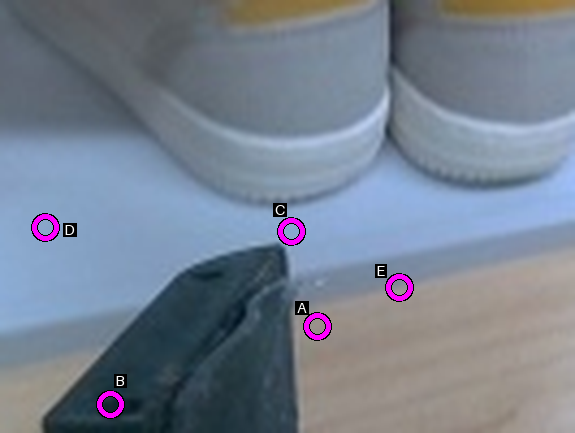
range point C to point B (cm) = 18.0
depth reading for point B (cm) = 7.2
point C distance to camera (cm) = 25.2
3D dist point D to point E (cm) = 8.9
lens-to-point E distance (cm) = 25.3
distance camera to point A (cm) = 24.2
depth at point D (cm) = 24.6
